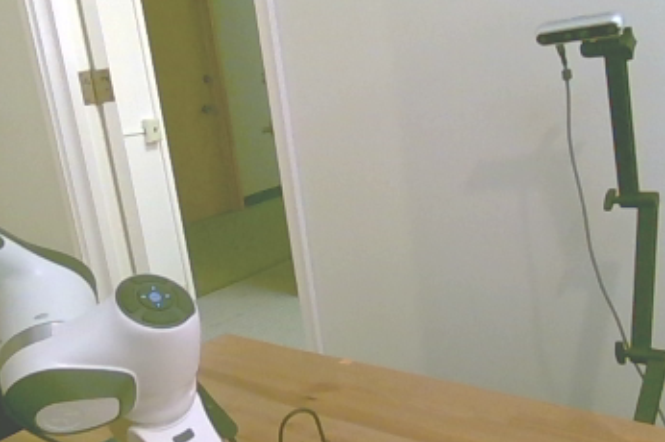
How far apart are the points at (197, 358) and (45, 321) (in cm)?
13.7
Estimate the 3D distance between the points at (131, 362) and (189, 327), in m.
0.06
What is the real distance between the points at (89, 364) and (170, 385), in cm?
7.9
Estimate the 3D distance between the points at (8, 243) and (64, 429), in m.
0.17
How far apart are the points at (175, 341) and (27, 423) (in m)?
0.14
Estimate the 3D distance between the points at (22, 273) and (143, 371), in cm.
14.8
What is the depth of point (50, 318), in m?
0.66
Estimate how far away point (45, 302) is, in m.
0.68
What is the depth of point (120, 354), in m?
0.65
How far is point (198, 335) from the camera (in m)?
0.69
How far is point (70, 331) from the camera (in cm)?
64.5
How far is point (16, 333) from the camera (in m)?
0.66
